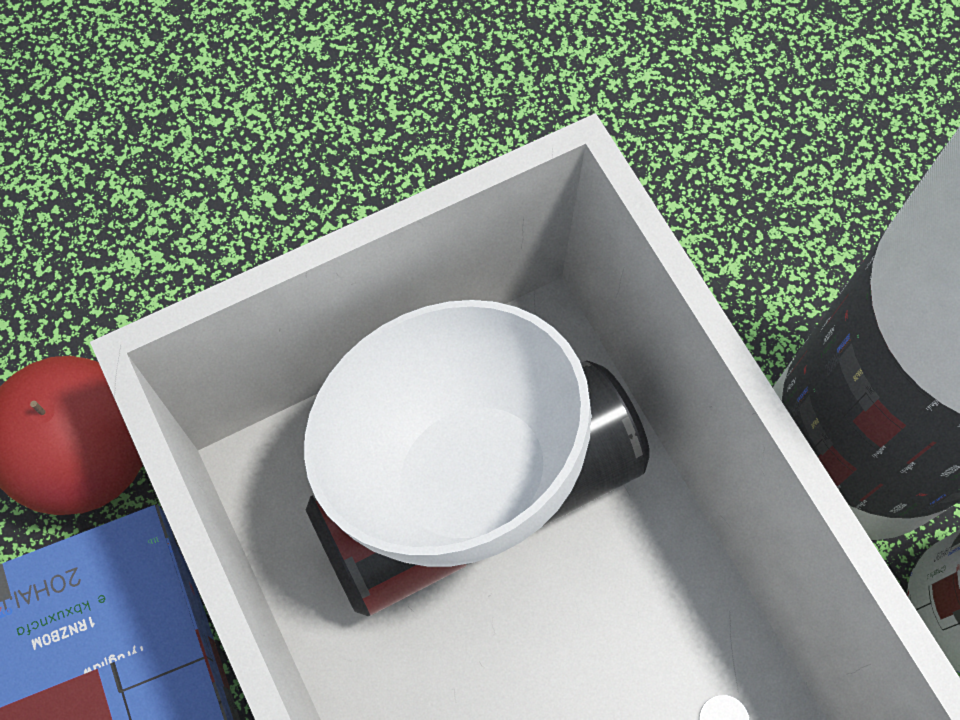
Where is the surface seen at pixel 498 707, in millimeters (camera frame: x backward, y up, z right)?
(-481, -140, 7)

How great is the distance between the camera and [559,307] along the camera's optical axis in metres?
0.544

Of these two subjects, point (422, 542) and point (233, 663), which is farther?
point (422, 542)

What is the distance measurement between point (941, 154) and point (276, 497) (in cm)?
30.1

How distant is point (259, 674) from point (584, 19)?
0.377 metres

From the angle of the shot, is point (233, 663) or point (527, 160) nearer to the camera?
point (233, 663)

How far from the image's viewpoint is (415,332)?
45.7cm

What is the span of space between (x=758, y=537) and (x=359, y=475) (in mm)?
155

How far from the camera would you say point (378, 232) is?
0.426 m

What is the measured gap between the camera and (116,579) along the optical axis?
46.7 cm

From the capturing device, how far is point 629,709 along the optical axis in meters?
0.482

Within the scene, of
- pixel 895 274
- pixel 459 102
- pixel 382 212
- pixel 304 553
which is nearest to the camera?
pixel 895 274

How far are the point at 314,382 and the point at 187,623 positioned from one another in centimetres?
11.4

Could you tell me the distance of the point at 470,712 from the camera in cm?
48.0

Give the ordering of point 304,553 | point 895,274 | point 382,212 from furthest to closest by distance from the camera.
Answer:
1. point 304,553
2. point 382,212
3. point 895,274

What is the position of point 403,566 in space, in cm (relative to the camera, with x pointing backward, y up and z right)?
(-45.6, -7.9, -2.9)

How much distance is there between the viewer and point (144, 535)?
474 mm

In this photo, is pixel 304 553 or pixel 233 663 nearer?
pixel 233 663

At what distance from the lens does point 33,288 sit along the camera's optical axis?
548 millimetres

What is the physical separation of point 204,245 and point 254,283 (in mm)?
149

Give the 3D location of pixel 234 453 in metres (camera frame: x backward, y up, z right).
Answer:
(-0.518, -0.041, -0.107)

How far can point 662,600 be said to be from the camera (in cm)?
49.7

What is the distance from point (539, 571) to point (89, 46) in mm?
343
